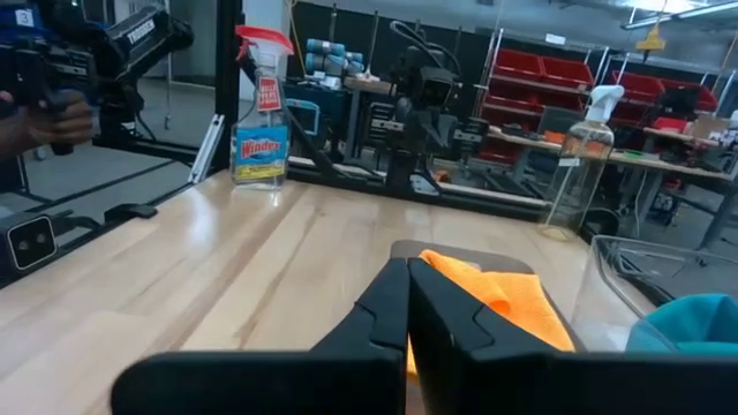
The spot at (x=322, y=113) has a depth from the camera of 2.59 metres.
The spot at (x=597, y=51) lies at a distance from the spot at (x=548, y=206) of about 3.99 metres.
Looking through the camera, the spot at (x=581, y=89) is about 3.59 metres away.
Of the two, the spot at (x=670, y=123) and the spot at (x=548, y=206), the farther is the spot at (x=670, y=123).
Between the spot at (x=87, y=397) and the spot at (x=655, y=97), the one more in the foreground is the spot at (x=87, y=397).
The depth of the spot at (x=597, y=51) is 3.77 metres.
